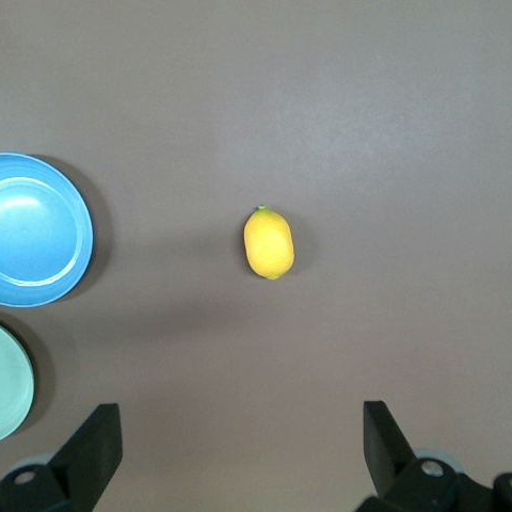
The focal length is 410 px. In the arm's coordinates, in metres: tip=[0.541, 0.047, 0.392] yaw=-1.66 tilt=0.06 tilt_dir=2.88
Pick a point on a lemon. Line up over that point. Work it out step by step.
Lemon: at (269, 244)
Spot straight below the gripper: (261, 258)
Gap right in the picture ≈ 0.010 m
Gap up in the picture ≈ 0.018 m
Picture right, in the arm's axes = (cos(yaw), sin(yaw)) = (cos(-1.66), sin(-1.66)) = (-0.089, -0.996)
Picture up, in the arm's axes = (-sin(yaw), cos(yaw)) = (0.996, -0.089)
Move = gap right × picture right + gap up × picture up = 0.010 × (-0.089, -0.996) + 0.018 × (0.996, -0.089) = (0.017, -0.012) m
Target = tip + move = (0.541, 0.047) + (0.017, -0.012) = (0.558, 0.035) m
Length of the move = √(0.017² + (-0.012)²) = 0.021 m
Lined up already (within 0.02 m)? 0.021 ≥ 0.02, so no
